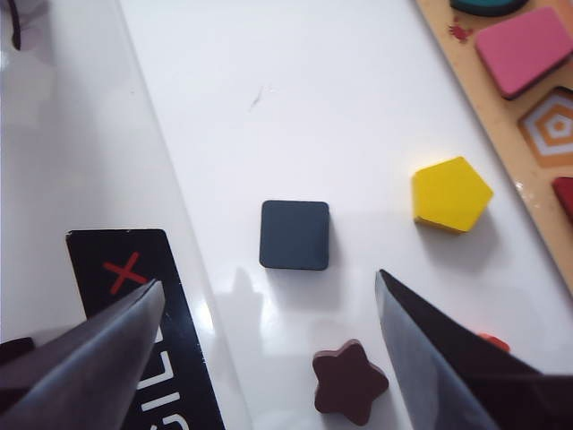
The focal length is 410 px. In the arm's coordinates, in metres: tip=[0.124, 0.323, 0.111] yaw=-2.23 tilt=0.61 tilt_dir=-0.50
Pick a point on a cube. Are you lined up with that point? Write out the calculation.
Cube: pixel (293, 226)
Going straight down, the gripper lands at: (282, 286)
Gap right in the picture ≈ 0.004 m
Gap up in the picture ≈ 0.029 m
Picture right, in the arm's axes = (cos(yaw), sin(yaw)) = (cos(-2.23), sin(-2.23)) = (-0.612, -0.790)
Picture up, in the arm's axes = (-sin(yaw), cos(yaw)) = (0.790, -0.612)
Move = gap right * picture right + gap up * picture up = 0.004 * (-0.612, -0.790) + 0.029 * (0.790, -0.612) = (0.020, -0.021) m
Target = tip + move = (0.124, 0.323) + (0.020, -0.021) = (0.144, 0.302) m
Distance to move = sqrt(0.020^2 + (-0.021)^2) = 0.029 m
Lined up (within 0.02 m)? 0.029 >= 0.02, so no
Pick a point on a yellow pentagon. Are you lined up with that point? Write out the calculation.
Yellow pentagon: pixel (452, 194)
Going straight down, the gripper lands at: (282, 286)
Gap right in the picture ≈ 0.076 m
Gap up in the picture ≈ 0.047 m
Picture right, in the arm's axes = (cos(yaw), sin(yaw)) = (cos(-2.23), sin(-2.23)) = (-0.612, -0.790)
Picture up, in the arm's axes = (-sin(yaw), cos(yaw)) = (0.790, -0.612)
Move = gap right * picture right + gap up * picture up = 0.076 * (-0.612, -0.790) + 0.047 * (0.790, -0.612) = (-0.009, -0.089) m
Target = tip + move = (0.124, 0.323) + (-0.009, -0.089) = (0.115, 0.234) m
Distance to move = sqrt((-0.009)^2 + (-0.089)^2) = 0.089 m
Lined up (within 0.02 m)? 0.089 >= 0.02, so no
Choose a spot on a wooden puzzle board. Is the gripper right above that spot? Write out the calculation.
Wooden puzzle board: pixel (500, 114)
Going straight down, the gripper lands at: (282, 286)
Gap right in the picture ≈ 0.097 m
Gap up in the picture ≈ 0.088 m
Picture right, in the arm's axes = (cos(yaw), sin(yaw)) = (cos(-2.23), sin(-2.23)) = (-0.612, -0.790)
Picture up, in the arm's axes = (-sin(yaw), cos(yaw)) = (0.790, -0.612)
Move = gap right * picture right + gap up * picture up = 0.097 * (-0.612, -0.790) + 0.088 * (0.790, -0.612) = (0.010, -0.130) m
Target = tip + move = (0.124, 0.323) + (0.010, -0.130) = (0.134, 0.193) m
Distance to move = sqrt(0.010^2 + (-0.130)^2) = 0.130 m
Lined up (within 0.02 m)? 0.130 >= 0.02, so no
